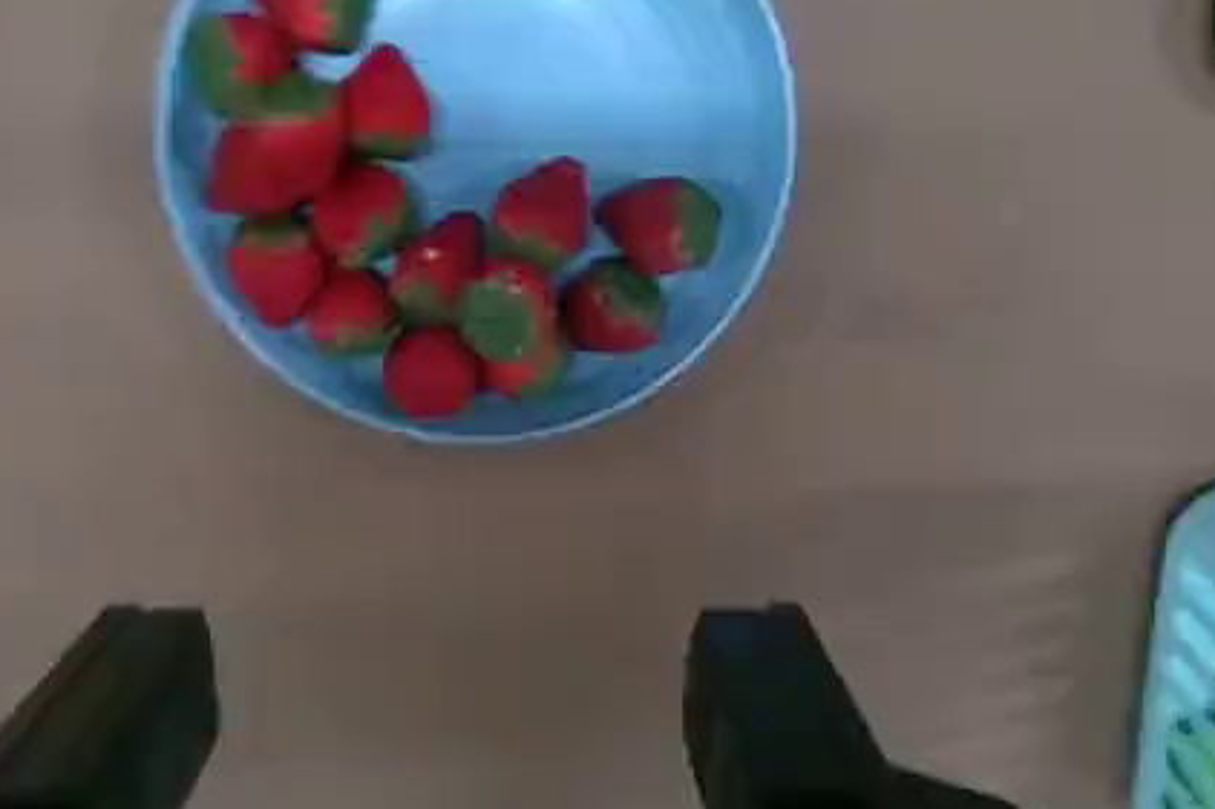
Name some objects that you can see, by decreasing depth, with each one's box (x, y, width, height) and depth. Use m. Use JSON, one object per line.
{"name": "red strawberry", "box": [484, 334, 86, 66], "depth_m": 0.362}
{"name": "red strawberry", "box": [383, 325, 98, 95], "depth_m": 0.360}
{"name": "red strawberry", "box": [561, 256, 104, 98], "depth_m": 0.357}
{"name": "red strawberry", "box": [308, 268, 89, 86], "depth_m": 0.356}
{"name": "red strawberry", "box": [492, 158, 98, 113], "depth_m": 0.351}
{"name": "red strawberry", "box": [392, 213, 92, 109], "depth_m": 0.350}
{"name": "red strawberry", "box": [227, 219, 98, 109], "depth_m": 0.350}
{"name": "red strawberry", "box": [596, 176, 124, 98], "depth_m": 0.348}
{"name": "red strawberry", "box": [311, 164, 106, 104], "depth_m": 0.345}
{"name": "red strawberry", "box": [343, 46, 89, 112], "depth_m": 0.337}
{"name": "red strawberry", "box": [458, 259, 101, 104], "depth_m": 0.334}
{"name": "red strawberry", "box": [190, 14, 107, 104], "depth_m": 0.326}
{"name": "red strawberry", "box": [204, 75, 141, 138], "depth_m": 0.319}

